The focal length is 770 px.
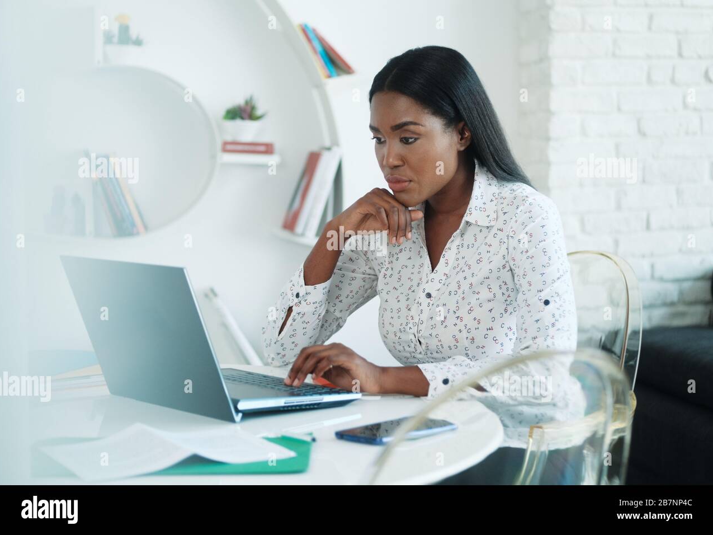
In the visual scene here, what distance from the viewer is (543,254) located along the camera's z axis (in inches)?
57.2

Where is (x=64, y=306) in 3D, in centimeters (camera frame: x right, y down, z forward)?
(-93, 13, 246)

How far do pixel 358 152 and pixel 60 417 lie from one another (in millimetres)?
1797

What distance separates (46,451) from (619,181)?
2430 millimetres

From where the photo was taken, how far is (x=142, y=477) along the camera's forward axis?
86 centimetres

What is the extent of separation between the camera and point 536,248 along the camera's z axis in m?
1.47

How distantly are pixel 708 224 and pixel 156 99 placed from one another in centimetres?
212

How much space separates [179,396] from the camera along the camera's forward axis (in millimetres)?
1108

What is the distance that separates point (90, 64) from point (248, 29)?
1.79ft

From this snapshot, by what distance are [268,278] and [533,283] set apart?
1.44 m

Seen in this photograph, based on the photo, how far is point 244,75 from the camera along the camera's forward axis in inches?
104

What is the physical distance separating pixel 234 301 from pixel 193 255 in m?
0.21

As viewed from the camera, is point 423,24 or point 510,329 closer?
point 510,329

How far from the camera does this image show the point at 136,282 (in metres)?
1.03

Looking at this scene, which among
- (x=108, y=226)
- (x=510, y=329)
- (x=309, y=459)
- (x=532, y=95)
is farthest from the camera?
(x=532, y=95)

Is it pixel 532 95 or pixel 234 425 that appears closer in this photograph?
pixel 234 425

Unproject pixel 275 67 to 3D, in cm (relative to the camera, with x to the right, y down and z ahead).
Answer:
(-28, -69, 265)

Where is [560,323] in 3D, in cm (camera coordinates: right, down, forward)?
(36, 10, 138)

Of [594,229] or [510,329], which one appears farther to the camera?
[594,229]

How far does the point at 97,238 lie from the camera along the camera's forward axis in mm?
2422

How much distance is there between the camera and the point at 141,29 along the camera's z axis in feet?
8.23

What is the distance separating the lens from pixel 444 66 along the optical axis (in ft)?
5.20

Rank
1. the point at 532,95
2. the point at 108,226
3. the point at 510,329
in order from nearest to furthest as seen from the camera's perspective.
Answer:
the point at 510,329 < the point at 108,226 < the point at 532,95
